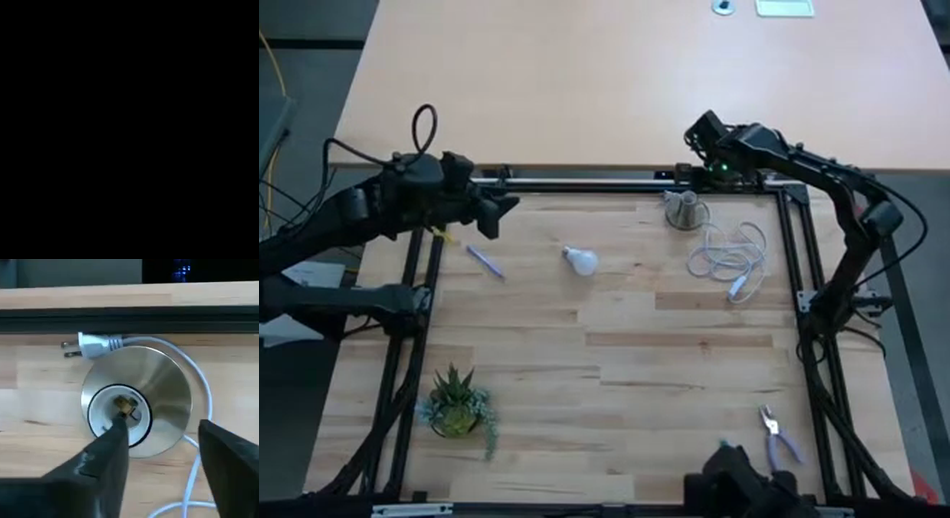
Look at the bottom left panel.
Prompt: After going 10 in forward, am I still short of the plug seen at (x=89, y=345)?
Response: Nope.

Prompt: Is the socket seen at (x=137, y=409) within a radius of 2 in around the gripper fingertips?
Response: Nope.

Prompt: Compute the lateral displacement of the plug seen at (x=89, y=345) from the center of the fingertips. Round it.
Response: Left: 2 in.

